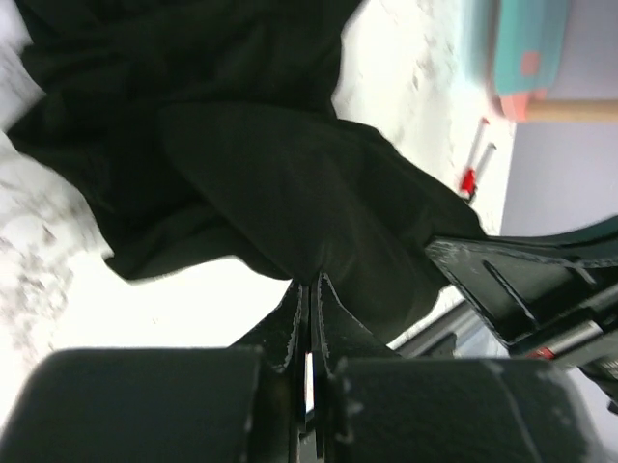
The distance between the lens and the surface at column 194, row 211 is 23 centimeters.
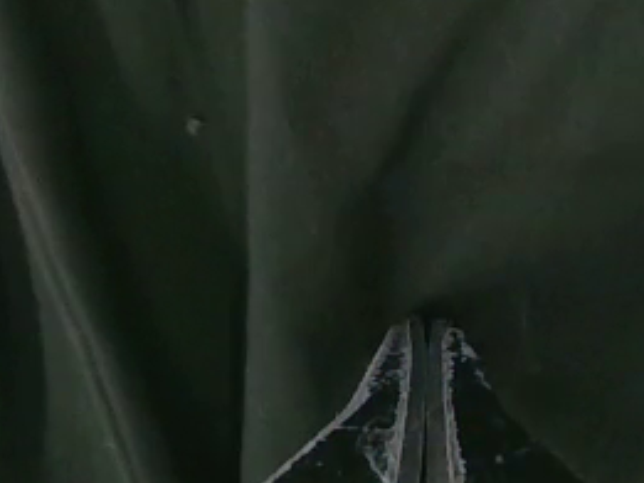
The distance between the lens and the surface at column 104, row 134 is 16 centimeters.
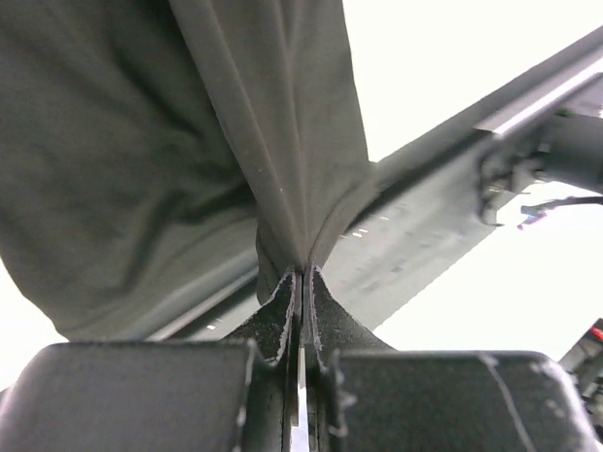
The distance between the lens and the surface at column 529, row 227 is 42 centimeters.
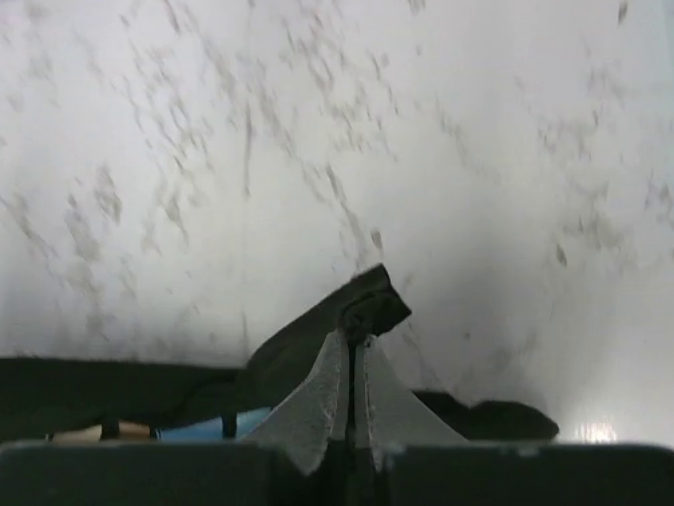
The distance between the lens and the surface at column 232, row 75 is 47 centimeters.
